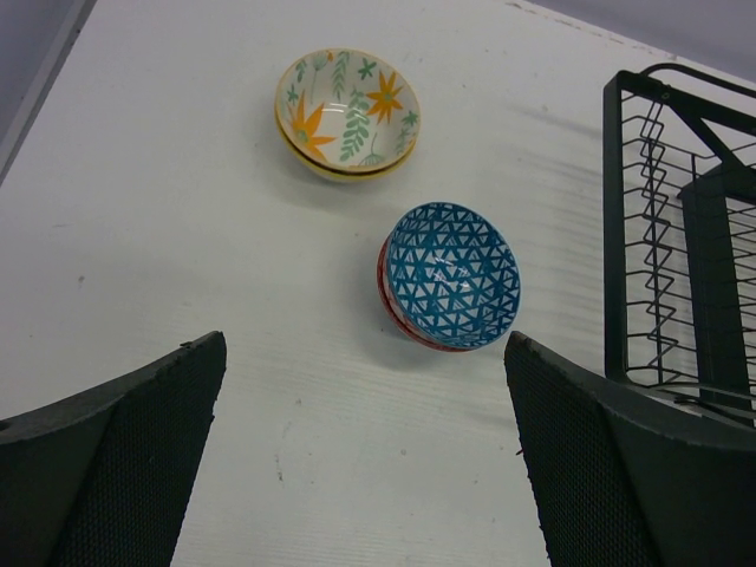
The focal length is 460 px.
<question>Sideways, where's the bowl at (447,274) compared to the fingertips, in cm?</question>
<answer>6.3 right</answer>
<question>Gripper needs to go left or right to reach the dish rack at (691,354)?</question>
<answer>right</answer>
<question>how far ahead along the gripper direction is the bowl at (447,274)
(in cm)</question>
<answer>19.5</answer>
